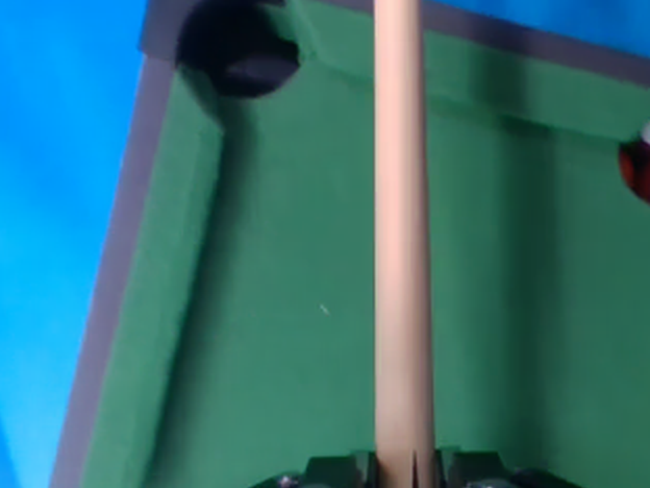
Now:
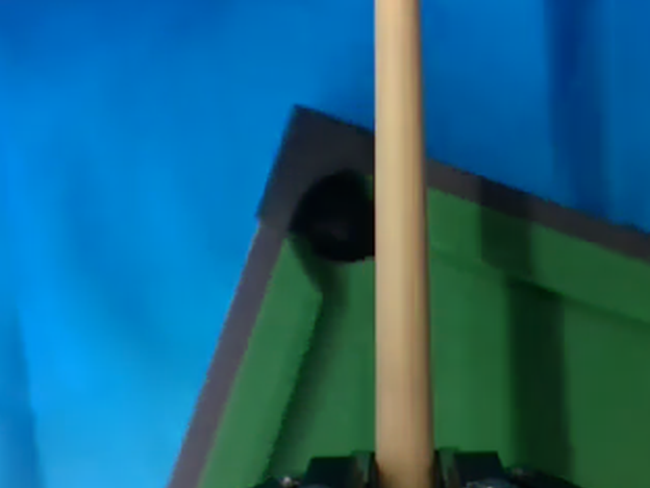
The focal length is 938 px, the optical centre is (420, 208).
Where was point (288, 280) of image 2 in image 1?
[183, 114]
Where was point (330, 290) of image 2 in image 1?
[232, 121]
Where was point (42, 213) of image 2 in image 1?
out of view
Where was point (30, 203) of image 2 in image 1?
out of view
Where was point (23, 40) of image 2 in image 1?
out of view
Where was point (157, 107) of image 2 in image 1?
out of view
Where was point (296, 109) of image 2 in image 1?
out of view
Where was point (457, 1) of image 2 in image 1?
out of view
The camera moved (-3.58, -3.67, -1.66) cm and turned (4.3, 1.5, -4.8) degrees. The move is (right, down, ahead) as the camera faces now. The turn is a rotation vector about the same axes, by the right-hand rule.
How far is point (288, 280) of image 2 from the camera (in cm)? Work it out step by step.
Same point in image 1: (183, 114)
Lens distortion: small
Without the rotation = (183, 114) rotated by (-4.3, -1.5, 4.8) degrees = (164, 164)
Parallax in x = 164 - 288 = -124 px
Pixels from centre = 164 - 420 = -256 px
Depth = (focal length * move right - pixels from centre * move ahead) / parallax = (938 * (-3.58) - (-256) * (-1.66)) / (-124) = (-3358.04 - 424.96) / (-124) = -3783 / (-124) = 30.5 cm
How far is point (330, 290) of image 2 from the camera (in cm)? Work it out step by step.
Same point in image 1: (232, 121)
Lens distortion: small
Without the rotation = (232, 121) rotated by (-4.3, -1.5, 4.8) degrees = (212, 175)
Parallax in x = 212 - 330 = -118 px
Pixels from centre = 212 - 420 = -208 px
Depth = (focal length * move right - pixels from centre * move ahead) / parallax = (938 * (-3.58) - (-208) * (-1.66)) / (-118) = (-3358.04 - 345.28) / (-118) = -3703.32 / (-118) = 31.4 cm
